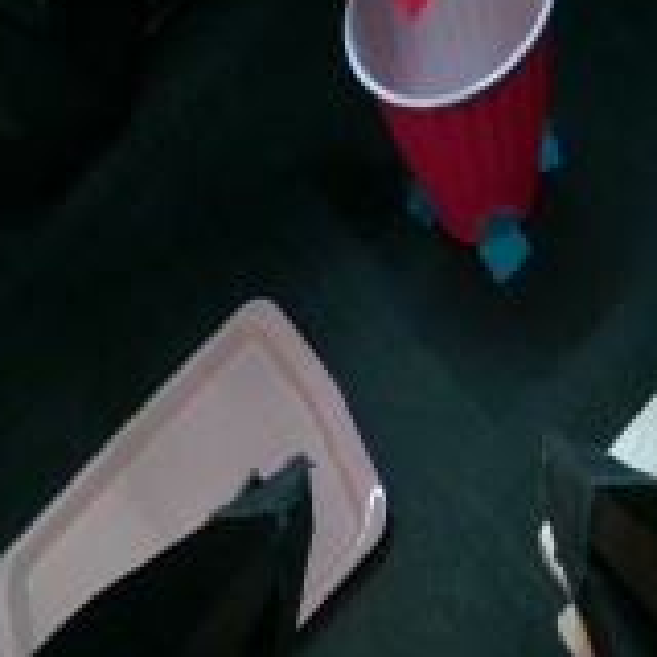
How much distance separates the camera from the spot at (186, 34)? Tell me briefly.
It's 553 mm away.
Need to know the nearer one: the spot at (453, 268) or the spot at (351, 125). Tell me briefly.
The spot at (453, 268) is nearer.
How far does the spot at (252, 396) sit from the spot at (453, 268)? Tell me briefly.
That's roughly 129 mm.
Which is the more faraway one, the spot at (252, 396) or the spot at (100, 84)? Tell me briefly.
It's the spot at (100, 84).
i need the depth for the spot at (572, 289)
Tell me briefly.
Its depth is about 335 mm.
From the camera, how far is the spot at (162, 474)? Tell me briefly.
382 mm or so.
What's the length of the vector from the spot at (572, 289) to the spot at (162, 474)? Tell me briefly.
The distance is about 244 mm.
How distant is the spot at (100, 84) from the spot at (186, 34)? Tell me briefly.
The distance is about 83 mm.
